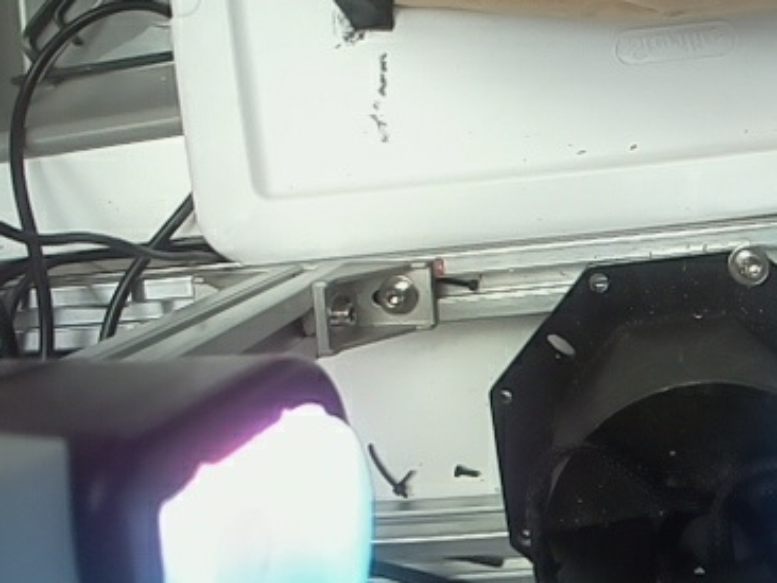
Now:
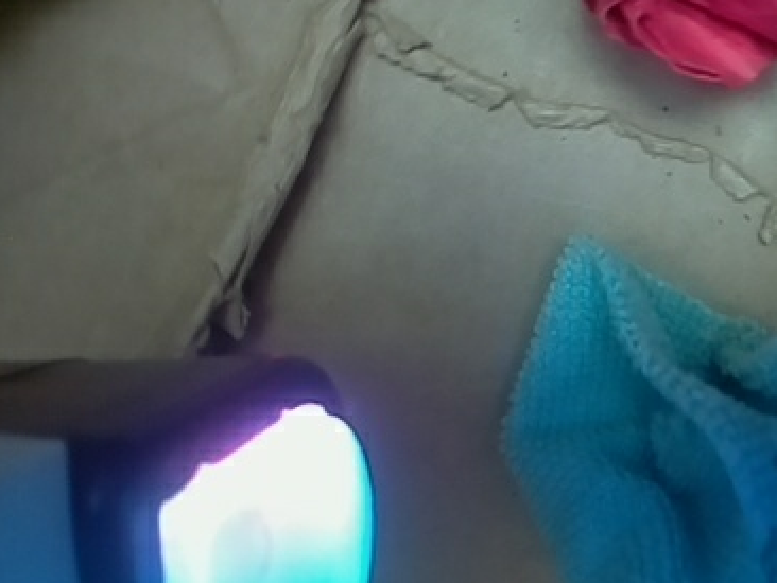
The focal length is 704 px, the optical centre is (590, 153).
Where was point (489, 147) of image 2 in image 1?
out of view
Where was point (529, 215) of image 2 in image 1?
out of view
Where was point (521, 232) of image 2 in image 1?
out of view
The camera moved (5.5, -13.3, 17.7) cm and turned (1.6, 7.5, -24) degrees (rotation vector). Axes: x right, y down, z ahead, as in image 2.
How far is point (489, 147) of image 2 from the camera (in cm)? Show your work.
Same point in image 1: out of view, so can't triangulate
Depth: about 11.6 cm
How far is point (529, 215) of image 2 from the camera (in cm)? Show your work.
Same point in image 1: out of view, so can't triangulate
Depth: about 11.7 cm
